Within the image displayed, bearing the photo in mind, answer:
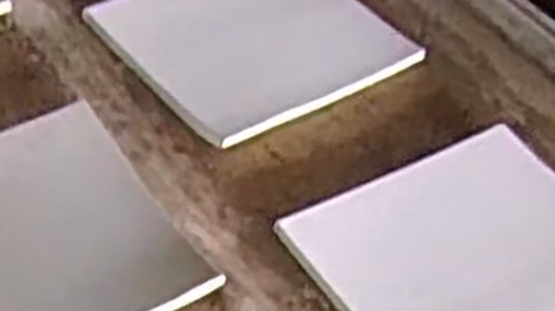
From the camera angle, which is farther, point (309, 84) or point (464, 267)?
point (309, 84)

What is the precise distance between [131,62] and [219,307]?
27.7 cm

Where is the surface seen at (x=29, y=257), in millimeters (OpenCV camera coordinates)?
(-192, 79, 776)

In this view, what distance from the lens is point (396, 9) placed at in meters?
1.08

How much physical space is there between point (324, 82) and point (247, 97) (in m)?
0.08

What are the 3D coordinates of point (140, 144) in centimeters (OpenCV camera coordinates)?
(-12.3, -1.0, 90.7)

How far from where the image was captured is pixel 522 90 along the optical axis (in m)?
1.03

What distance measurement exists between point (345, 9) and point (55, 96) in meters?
0.32

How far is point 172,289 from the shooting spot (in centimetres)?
79.4

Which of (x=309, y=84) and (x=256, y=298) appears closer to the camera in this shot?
(x=256, y=298)

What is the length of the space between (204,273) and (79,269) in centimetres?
9.9

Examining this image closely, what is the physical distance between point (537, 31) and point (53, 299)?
57.0cm

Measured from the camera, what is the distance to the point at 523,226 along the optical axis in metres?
0.86

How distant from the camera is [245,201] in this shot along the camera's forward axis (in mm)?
885

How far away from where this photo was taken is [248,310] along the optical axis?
2.651 ft

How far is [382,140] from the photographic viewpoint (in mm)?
962

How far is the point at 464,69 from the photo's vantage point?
103.4cm

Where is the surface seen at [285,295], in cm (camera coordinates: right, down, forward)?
(0.6, 11.3, 82.7)

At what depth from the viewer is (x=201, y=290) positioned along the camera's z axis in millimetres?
794

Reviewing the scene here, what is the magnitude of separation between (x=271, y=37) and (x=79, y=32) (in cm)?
18.9
